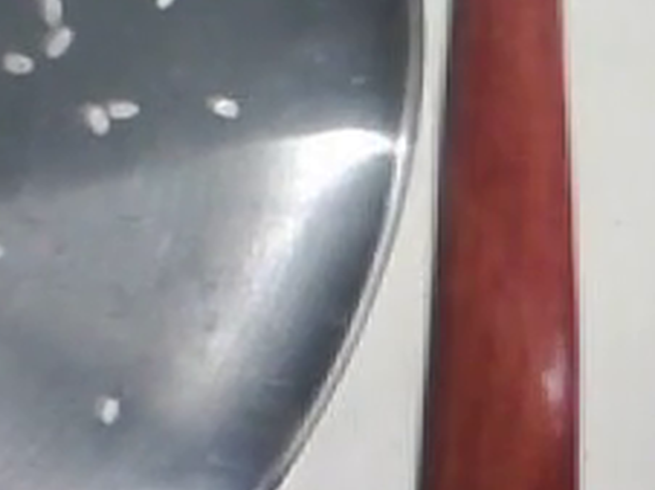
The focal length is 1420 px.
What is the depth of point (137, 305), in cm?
24.7
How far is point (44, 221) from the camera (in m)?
0.225
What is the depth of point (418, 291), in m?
0.325
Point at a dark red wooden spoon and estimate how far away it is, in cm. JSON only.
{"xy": [502, 126], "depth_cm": 11.0}
